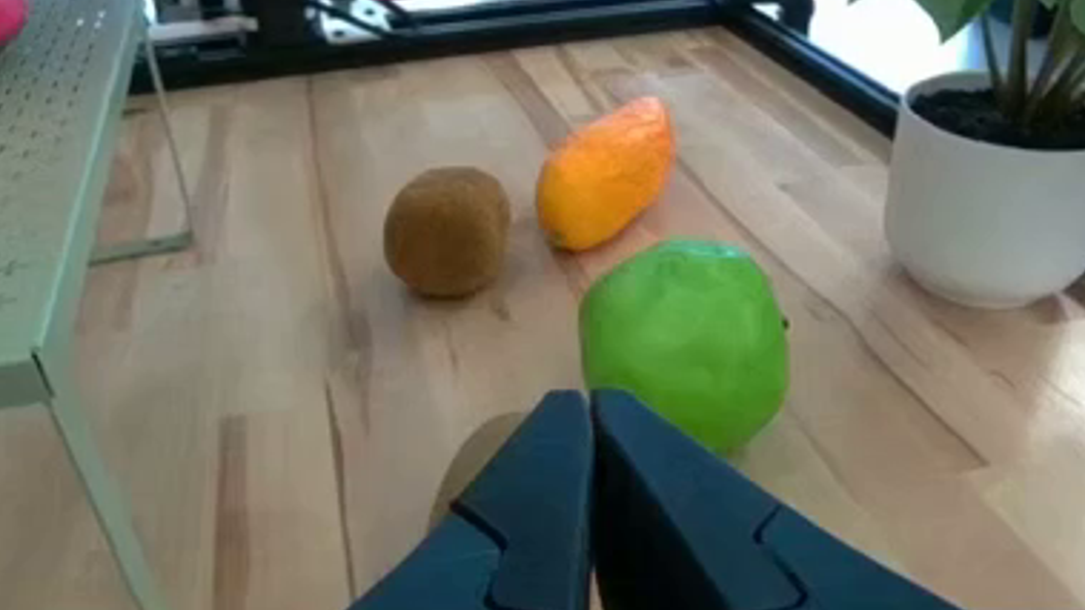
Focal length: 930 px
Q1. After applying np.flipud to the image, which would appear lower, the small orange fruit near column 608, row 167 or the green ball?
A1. the small orange fruit

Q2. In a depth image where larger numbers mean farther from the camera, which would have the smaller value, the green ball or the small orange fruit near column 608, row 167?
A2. the green ball

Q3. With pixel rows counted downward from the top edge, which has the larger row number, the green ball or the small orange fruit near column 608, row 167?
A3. the green ball

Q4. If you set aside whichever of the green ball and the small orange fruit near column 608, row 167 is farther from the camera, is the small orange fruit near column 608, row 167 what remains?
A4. no

